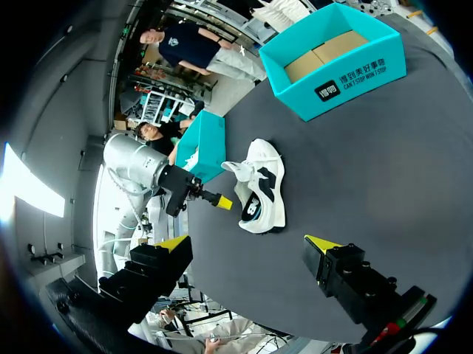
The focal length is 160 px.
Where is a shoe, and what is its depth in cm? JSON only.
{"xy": [262, 188], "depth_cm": 40.8}
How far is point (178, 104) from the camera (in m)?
3.154
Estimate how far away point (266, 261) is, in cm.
44.0
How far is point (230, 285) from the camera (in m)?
0.551
